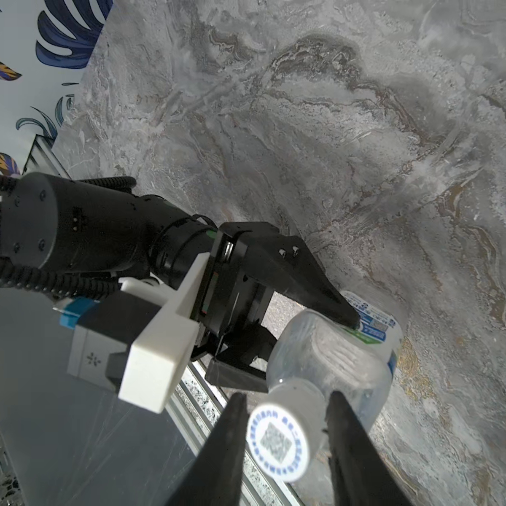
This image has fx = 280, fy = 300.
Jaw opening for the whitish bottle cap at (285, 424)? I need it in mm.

I'd say 27 mm.

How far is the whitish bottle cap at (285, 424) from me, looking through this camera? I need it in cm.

I'd estimate 10.5 cm.

